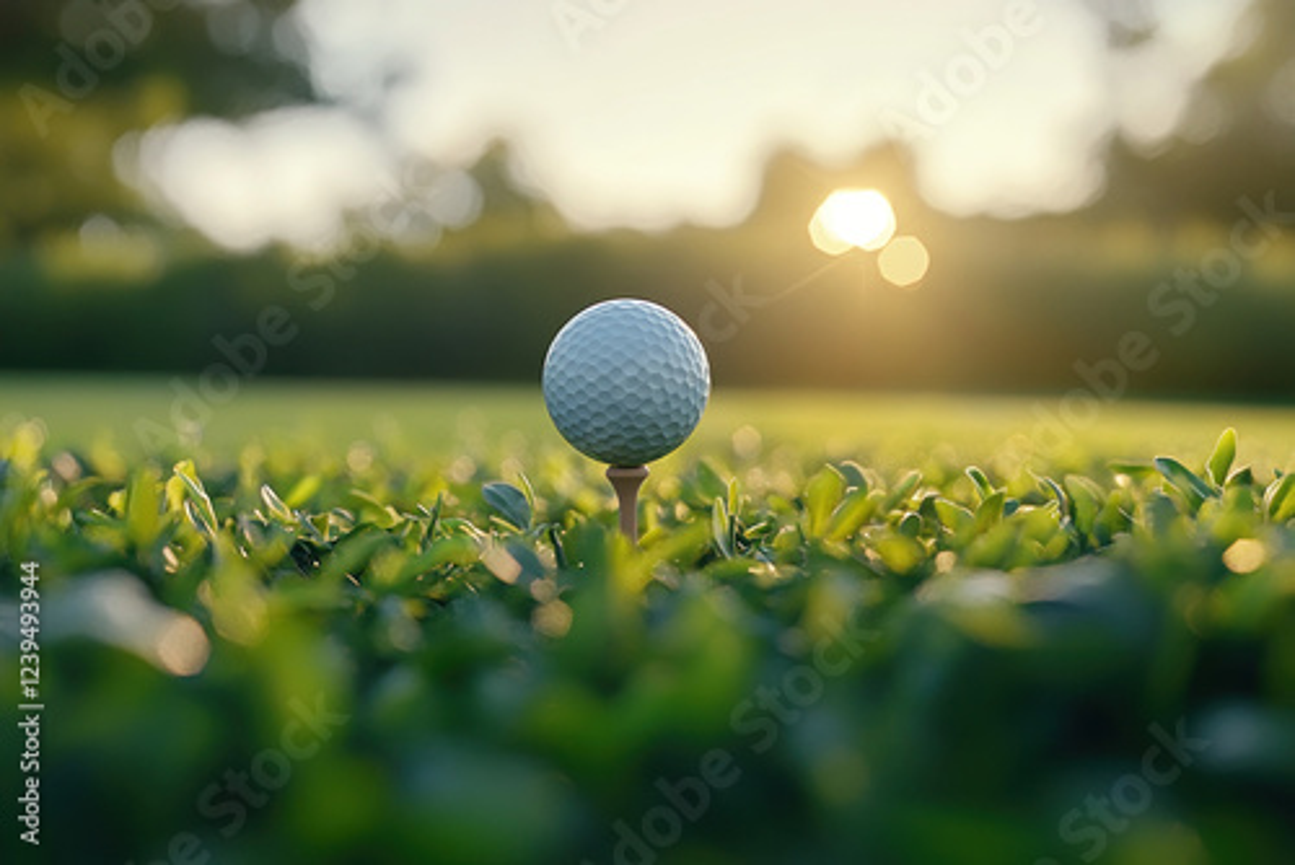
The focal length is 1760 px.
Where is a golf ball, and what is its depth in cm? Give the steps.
Location: (625, 381)
Opposite edges: (563, 436), (687, 327)
Span in pixels = sqrt((687 - 563)**2 + (436 - 327)**2) = 165 px
True span ~ 4.3 cm
Depth = focal length * true span / span in pixels = 1760 * 4.3 / 165 = 45.9 cm
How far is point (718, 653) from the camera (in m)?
0.262
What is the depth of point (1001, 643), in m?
0.261
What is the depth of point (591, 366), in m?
0.456
